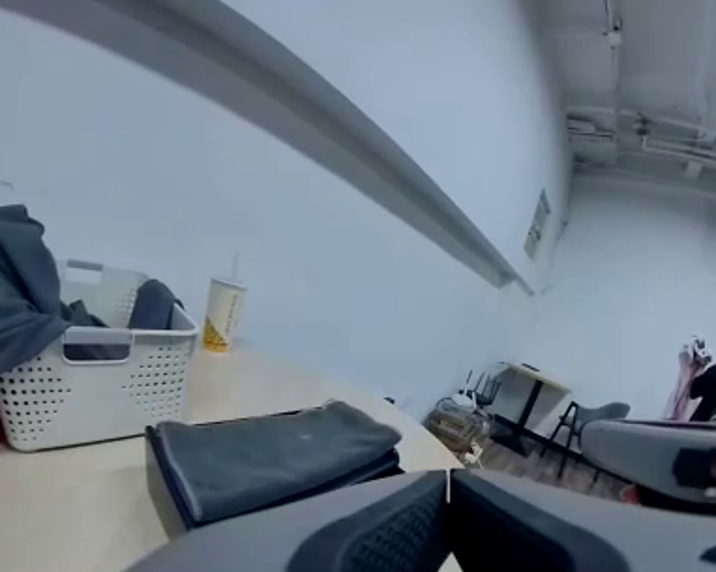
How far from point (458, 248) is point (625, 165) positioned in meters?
2.54

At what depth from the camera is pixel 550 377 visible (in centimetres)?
229.3

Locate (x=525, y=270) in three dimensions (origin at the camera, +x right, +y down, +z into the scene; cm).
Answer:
(140.4, -16.5, 212.3)

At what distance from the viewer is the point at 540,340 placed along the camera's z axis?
8.071 ft

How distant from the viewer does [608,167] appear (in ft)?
7.34

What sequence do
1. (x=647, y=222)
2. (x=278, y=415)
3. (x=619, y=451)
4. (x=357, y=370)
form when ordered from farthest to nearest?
(x=647, y=222) → (x=357, y=370) → (x=278, y=415) → (x=619, y=451)

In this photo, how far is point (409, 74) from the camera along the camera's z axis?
870 millimetres

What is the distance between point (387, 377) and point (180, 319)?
1.24 metres

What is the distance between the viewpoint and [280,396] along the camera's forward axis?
0.53 meters

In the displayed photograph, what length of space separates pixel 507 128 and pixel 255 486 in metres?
1.82

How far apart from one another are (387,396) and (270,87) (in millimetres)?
1468

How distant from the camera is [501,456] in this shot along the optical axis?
1802mm

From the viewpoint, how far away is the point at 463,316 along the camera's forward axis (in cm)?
188.7

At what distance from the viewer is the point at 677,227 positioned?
1684 millimetres

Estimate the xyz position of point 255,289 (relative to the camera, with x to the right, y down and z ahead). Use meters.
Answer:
(-0.324, 0.008, 0.922)

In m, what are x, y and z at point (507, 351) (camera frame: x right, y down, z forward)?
(1.497, 0.657, 2.535)

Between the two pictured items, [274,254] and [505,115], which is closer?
[274,254]

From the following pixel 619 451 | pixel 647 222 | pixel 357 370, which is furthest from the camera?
pixel 647 222

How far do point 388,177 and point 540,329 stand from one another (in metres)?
2.38

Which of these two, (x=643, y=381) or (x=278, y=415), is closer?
(x=278, y=415)

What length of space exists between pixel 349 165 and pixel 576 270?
2636mm

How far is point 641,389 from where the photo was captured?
1644 millimetres

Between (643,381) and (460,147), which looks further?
(643,381)
